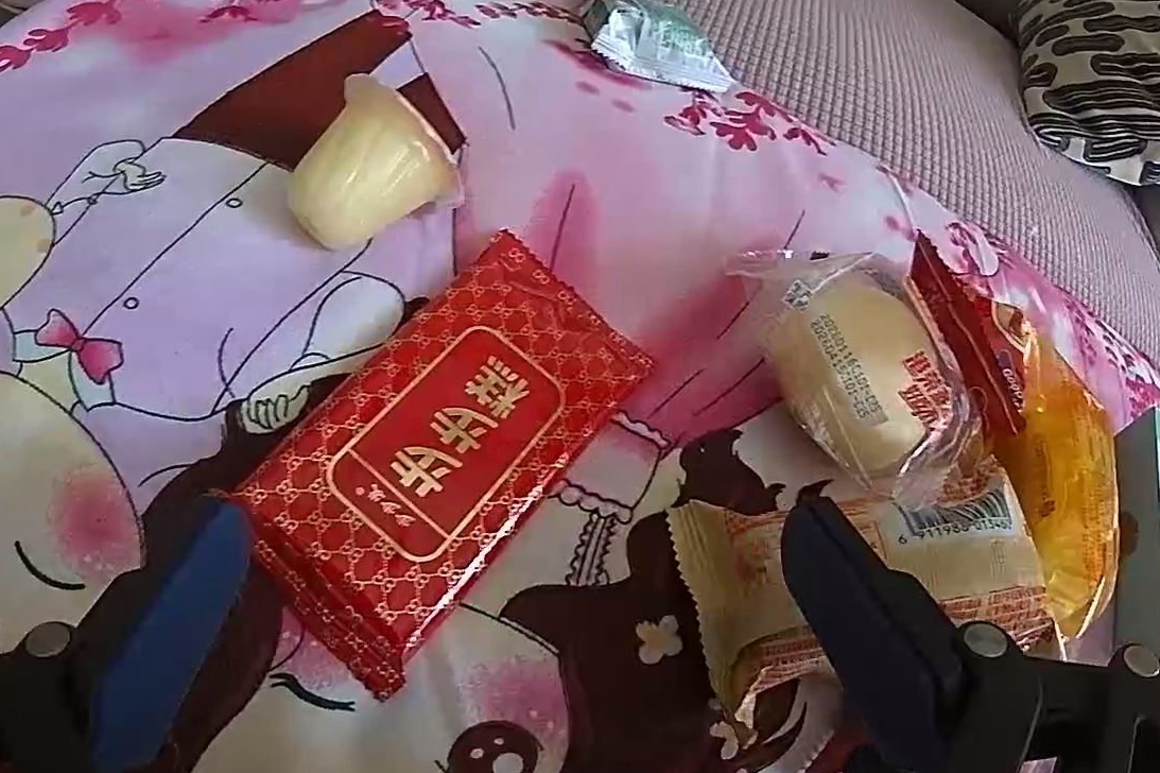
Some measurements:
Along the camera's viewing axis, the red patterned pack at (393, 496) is 14.2 cm out.
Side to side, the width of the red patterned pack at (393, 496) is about 5.3 cm.
